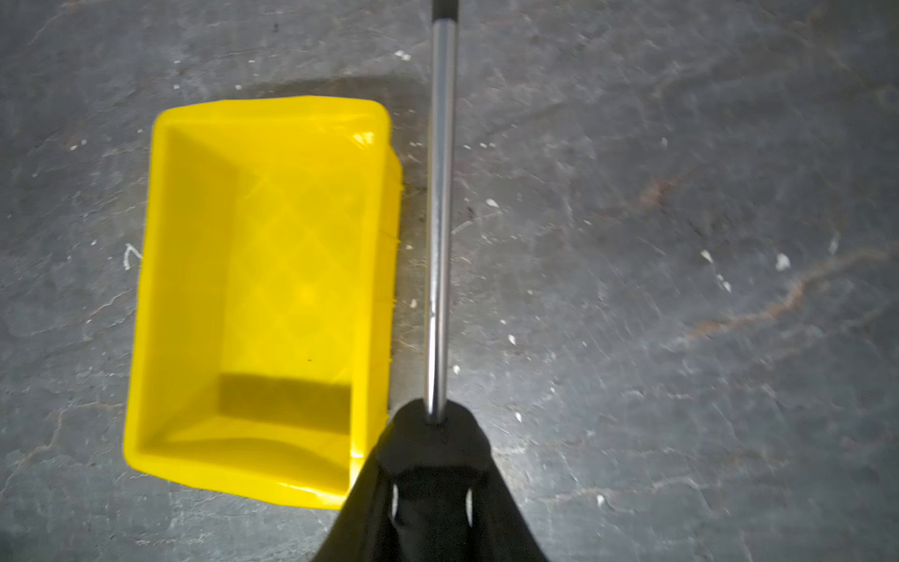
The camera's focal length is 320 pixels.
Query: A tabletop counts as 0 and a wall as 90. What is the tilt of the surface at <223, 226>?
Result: Roughly 89 degrees
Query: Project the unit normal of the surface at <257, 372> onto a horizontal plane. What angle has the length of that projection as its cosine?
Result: Roughly 89 degrees
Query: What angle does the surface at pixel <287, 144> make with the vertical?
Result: Roughly 7 degrees
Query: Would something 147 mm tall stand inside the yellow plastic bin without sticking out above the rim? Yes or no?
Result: No
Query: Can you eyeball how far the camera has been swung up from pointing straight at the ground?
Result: Roughly 8 degrees
